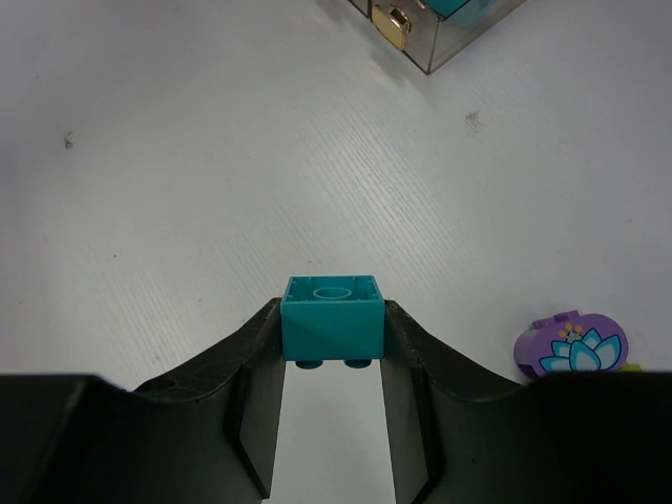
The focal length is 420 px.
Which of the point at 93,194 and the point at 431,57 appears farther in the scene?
the point at 93,194

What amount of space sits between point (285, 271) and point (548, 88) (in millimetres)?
263

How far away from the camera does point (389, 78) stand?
0.354 metres

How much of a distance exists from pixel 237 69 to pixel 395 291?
0.242m

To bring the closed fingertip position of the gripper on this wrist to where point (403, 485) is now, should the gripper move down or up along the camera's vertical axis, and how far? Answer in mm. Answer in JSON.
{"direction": "down", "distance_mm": 32}

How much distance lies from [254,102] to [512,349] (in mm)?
289

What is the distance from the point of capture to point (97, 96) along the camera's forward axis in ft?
1.245

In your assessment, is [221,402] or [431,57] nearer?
[221,402]

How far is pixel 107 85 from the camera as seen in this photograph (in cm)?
38.1

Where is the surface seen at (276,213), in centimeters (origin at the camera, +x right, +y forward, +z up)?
(-4.5, 33.6, 3.0)

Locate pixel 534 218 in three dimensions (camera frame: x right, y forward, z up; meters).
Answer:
(0.155, 0.315, 0.024)

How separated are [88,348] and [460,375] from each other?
334 mm

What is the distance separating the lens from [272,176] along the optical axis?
344 millimetres

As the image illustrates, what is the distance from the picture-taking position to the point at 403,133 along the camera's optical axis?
341 millimetres

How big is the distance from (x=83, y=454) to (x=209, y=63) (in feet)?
1.307

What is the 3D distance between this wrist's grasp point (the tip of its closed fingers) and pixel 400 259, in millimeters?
177

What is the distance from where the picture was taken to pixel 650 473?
0.029m

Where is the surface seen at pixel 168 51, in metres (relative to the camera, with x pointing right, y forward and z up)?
(-0.153, 0.383, 0.185)

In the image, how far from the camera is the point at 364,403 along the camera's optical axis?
29.6 centimetres

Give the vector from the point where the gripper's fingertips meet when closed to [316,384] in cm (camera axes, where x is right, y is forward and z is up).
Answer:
(-1.2, 15.4, -7.8)

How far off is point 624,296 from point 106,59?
486 mm

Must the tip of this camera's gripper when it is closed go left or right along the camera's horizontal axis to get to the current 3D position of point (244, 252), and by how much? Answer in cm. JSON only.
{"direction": "left", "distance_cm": 7.1}

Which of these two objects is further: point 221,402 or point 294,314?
point 294,314

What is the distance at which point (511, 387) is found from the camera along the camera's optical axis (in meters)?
0.071

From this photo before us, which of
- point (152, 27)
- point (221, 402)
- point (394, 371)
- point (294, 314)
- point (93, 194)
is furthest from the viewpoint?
point (152, 27)

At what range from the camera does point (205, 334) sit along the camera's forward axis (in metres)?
0.319

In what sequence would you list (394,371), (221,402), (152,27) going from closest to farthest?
(221,402), (394,371), (152,27)
